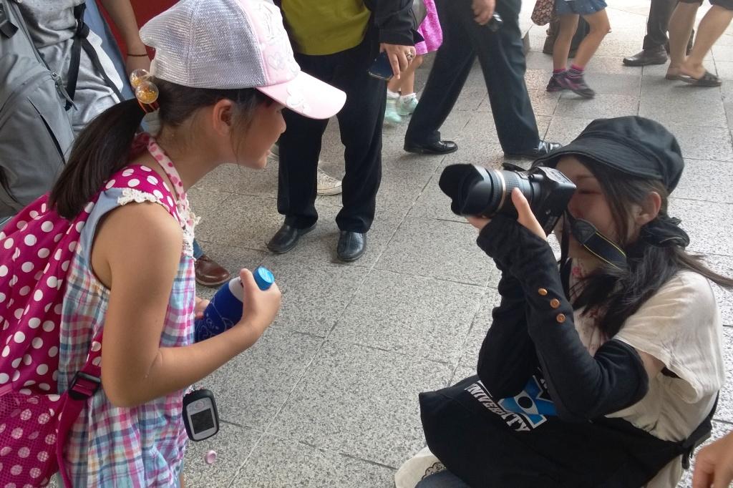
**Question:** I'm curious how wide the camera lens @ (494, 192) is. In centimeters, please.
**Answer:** About 7.8 centimeters, judging by the image.

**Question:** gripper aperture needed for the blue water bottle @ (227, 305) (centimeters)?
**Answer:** Something like 6.6 centimeters.

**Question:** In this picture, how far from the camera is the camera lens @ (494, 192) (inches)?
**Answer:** 68.6 inches from the camera.

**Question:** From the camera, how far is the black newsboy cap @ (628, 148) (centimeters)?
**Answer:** Around 185.1 centimeters.

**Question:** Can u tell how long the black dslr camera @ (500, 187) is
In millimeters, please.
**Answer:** It's 236 millimeters long.

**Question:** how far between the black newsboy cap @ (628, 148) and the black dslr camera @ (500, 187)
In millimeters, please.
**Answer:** The distance is about 280 millimeters.

